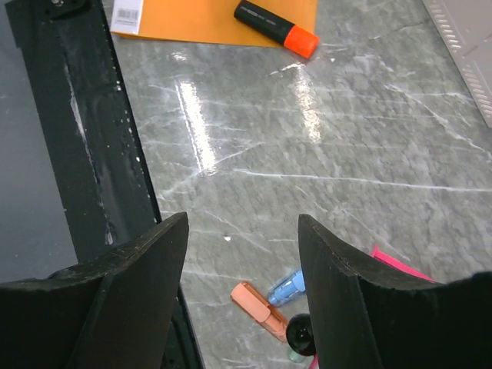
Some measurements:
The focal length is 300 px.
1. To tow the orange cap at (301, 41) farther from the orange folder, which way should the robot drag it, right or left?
right
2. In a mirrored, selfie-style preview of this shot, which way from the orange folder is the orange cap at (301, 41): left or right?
left
